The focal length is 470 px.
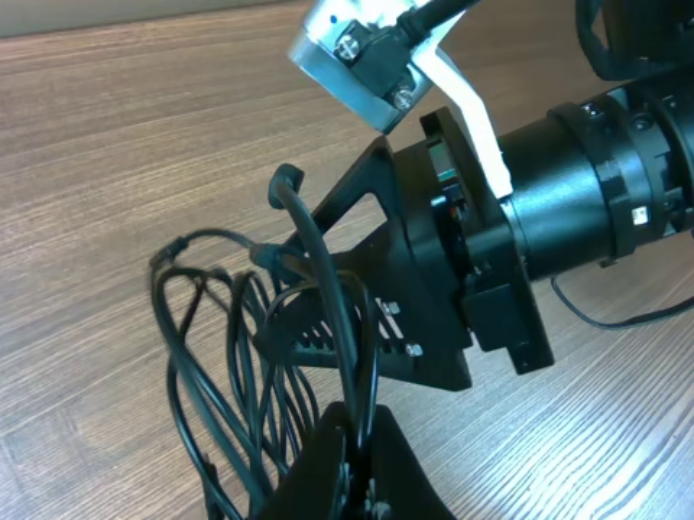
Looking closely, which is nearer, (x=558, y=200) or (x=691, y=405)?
(x=558, y=200)

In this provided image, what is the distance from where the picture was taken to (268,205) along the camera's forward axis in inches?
16.66

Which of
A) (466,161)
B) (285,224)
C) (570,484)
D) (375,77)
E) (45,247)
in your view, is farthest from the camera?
(570,484)

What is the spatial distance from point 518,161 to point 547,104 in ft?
1.821

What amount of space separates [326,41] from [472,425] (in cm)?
39.6

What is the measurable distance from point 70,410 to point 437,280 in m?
0.294

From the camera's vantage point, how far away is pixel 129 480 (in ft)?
1.054

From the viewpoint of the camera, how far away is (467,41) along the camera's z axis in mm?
605

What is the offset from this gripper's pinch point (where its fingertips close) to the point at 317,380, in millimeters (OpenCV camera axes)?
(-27, 67, 297)

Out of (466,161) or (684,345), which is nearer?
(466,161)

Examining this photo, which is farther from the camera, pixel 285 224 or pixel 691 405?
pixel 691 405

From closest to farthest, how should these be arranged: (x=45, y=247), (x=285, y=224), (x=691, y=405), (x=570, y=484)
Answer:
(x=45, y=247) → (x=285, y=224) → (x=570, y=484) → (x=691, y=405)

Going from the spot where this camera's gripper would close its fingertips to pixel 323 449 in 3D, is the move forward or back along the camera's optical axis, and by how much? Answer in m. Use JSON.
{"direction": "back", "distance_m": 0.024}

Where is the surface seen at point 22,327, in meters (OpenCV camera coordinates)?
(-0.222, 0.046, 0.324)

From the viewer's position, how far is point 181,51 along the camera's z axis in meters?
0.435

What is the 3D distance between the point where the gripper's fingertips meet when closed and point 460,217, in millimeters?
76

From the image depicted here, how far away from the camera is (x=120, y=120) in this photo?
39.4 centimetres

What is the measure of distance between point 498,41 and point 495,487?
0.553 metres

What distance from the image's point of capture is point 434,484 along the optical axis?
40.5 cm

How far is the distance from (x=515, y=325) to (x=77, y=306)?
314 millimetres

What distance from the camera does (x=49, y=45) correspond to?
0.390 m

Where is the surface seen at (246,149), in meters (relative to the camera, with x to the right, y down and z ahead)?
(-0.091, -0.101, 0.431)

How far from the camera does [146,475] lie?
326mm

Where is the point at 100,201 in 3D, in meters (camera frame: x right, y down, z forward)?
(-0.191, -0.046, 0.369)

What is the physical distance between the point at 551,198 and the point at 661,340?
558 mm

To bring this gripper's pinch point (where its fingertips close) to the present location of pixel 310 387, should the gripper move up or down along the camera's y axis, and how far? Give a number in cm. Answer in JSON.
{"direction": "down", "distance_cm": 6.9}

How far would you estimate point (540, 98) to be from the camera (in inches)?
24.78
